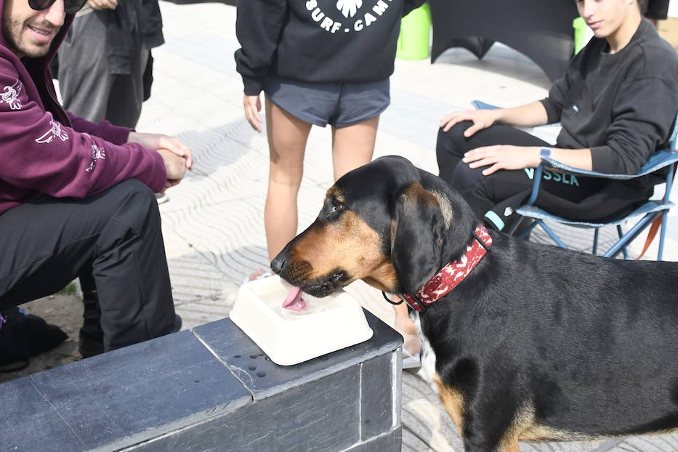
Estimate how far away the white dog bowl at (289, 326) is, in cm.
201.2
